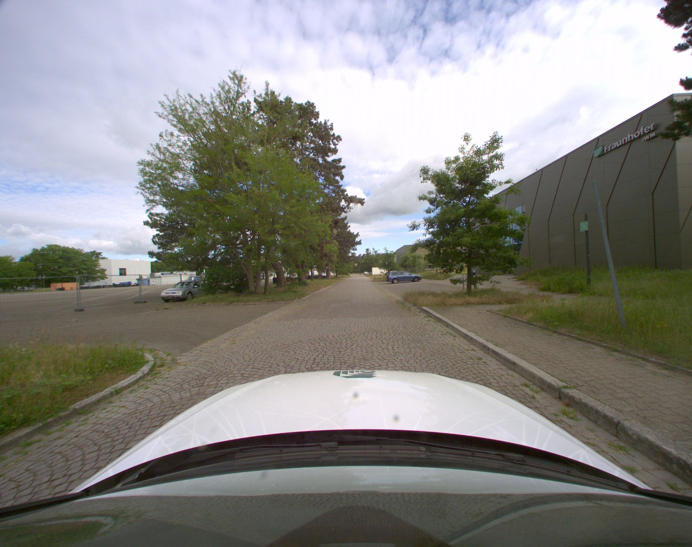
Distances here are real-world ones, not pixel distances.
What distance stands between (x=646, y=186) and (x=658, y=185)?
23.4 inches

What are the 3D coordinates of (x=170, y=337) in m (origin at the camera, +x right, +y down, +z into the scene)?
(-5.09, 1.82, 7.31)

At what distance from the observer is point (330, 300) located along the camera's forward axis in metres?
14.9

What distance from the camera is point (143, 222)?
21353 millimetres

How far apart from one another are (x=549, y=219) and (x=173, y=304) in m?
31.0

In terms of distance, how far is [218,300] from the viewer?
611 inches

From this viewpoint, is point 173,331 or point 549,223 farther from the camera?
point 549,223

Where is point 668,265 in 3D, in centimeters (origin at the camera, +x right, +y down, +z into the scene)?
(1778, -36, 1451)

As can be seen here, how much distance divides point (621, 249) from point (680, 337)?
1868 cm

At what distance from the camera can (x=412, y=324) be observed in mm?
7388

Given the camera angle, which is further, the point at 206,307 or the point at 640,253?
the point at 640,253

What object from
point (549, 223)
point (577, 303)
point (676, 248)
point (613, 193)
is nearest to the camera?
point (577, 303)

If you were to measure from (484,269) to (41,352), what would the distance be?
13.2 metres

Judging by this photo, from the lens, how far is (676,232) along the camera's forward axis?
14.1 m

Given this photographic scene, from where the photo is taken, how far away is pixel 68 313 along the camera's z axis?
1408 centimetres

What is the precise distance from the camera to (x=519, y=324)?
620 centimetres

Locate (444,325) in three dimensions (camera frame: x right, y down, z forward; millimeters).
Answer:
(2621, 1468, 7223)

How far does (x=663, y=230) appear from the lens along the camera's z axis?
48.1ft

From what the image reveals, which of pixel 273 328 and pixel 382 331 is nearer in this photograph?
pixel 382 331

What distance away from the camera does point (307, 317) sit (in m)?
9.23

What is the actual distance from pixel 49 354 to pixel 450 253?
11.9m

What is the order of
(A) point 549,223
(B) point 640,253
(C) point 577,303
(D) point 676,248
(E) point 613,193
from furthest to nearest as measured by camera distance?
(A) point 549,223 → (E) point 613,193 → (B) point 640,253 → (D) point 676,248 → (C) point 577,303

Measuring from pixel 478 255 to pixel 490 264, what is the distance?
1016 mm
